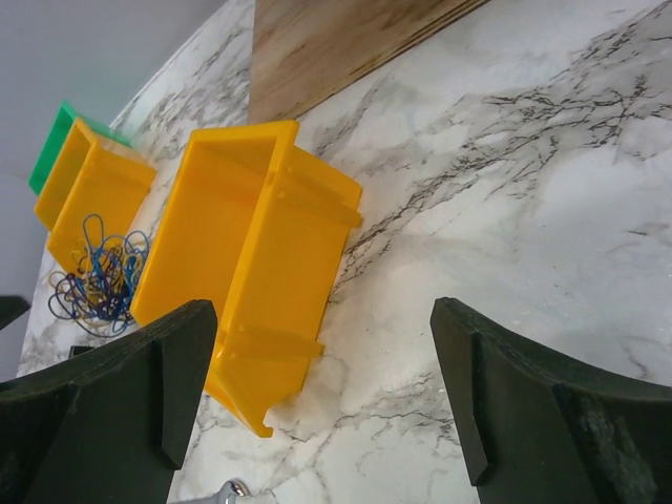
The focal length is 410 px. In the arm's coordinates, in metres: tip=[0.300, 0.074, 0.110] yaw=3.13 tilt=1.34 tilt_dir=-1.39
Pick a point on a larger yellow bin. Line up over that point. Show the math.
Larger yellow bin: pixel (259, 215)
Where the gripper would land: (444, 344)
Error right in the image: about -0.060 m
Error up in the image: about 0.065 m
Image right, in the arm's axes = (cos(yaw), sin(yaw)) = (cos(3.13), sin(3.13)) = (-1.000, 0.012)
Image up, in the arm's axes = (-sin(yaw), cos(yaw)) = (-0.012, -1.000)
Move = error right * image right + error up * image up = -0.060 * (-1.000, 0.012) + 0.065 * (-0.012, -1.000) = (0.059, -0.066) m
New position = tip + move = (0.300, 0.074) + (0.059, -0.066) = (0.359, 0.008) m
Distance to move = sqrt(0.059^2 + (-0.066)^2) = 0.089 m
Lined up before the move (within 0.02 m)? 0.089 >= 0.02, so no
